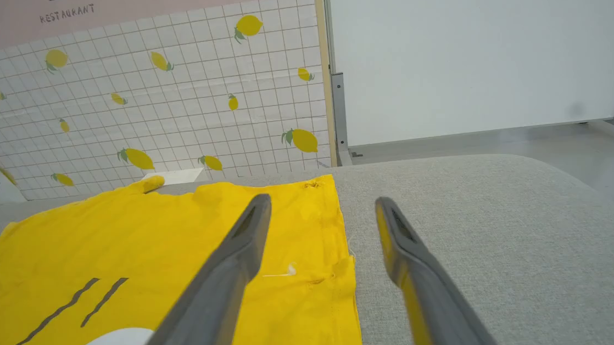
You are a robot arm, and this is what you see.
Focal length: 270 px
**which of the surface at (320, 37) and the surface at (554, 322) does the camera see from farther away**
The surface at (320, 37).

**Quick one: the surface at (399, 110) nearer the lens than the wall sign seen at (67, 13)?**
No.

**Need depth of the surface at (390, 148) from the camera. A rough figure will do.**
~111 cm.

